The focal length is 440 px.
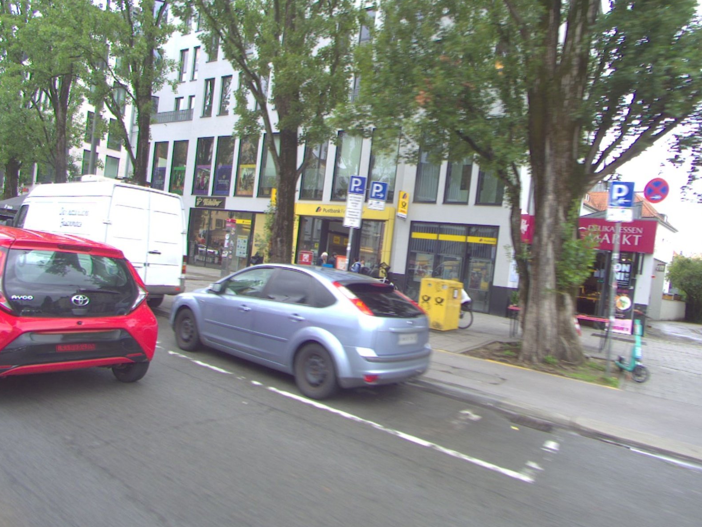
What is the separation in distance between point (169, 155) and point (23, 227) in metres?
21.2

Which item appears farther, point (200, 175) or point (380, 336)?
point (200, 175)

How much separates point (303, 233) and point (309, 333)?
65.1ft

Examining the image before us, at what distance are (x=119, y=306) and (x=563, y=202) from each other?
7724 mm

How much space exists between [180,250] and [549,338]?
7.96 metres

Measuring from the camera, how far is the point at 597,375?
7542 mm

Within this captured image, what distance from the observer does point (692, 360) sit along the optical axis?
1084 centimetres

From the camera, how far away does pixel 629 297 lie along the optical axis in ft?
53.0

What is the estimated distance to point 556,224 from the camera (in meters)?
8.34

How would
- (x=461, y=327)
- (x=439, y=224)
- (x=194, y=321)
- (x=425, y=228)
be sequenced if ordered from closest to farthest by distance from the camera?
(x=194, y=321), (x=461, y=327), (x=439, y=224), (x=425, y=228)

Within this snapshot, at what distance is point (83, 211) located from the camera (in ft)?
30.0

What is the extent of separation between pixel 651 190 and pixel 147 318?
7490 millimetres

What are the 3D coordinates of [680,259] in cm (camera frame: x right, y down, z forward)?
(2994, -39, 3786)

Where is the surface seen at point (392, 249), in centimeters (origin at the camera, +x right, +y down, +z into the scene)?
(197, -62, 2068)

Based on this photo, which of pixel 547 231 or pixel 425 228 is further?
pixel 425 228

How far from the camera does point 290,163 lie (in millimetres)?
13239

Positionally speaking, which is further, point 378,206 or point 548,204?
point 378,206

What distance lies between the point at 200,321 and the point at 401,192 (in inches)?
561

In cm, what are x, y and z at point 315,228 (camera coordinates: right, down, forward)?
(-198, -193, 2561)

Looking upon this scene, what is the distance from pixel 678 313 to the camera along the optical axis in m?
37.2

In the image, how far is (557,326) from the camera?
8.38 meters

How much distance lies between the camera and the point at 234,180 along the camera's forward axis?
87.6ft

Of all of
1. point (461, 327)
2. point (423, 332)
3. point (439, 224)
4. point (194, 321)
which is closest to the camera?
point (423, 332)
